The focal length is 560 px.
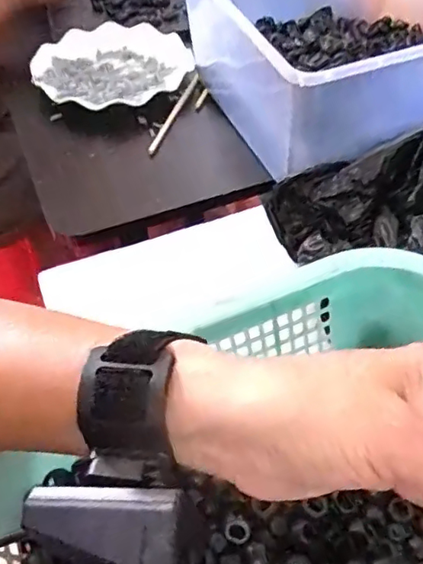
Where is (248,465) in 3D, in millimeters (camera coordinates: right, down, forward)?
(14, 68, 204)

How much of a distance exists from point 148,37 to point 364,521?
2.058ft

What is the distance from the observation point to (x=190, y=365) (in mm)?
219

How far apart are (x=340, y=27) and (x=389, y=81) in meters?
0.25

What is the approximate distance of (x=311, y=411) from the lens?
7.32 inches

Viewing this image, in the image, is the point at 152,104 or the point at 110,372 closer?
the point at 110,372

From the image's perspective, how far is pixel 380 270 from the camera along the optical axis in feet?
1.07

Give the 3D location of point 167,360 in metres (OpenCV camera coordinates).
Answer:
(-0.017, 0.031, 0.219)

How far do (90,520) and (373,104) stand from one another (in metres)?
0.42

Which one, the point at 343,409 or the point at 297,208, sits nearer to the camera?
the point at 343,409

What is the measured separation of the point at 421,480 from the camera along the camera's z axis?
18.1cm

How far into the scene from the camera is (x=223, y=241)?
53.0 centimetres

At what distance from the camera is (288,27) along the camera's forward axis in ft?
2.21

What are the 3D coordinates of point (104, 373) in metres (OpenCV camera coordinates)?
(-0.042, 0.037, 0.221)

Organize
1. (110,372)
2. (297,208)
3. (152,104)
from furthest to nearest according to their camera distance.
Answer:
(152,104) > (297,208) > (110,372)

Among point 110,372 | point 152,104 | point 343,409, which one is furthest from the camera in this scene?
point 152,104

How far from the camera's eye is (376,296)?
1.095ft

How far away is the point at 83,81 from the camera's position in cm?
66.1

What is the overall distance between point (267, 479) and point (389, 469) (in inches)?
1.76

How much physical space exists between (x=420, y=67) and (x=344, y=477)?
1.284 feet

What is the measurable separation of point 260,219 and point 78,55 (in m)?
0.34

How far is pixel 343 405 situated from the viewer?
187mm
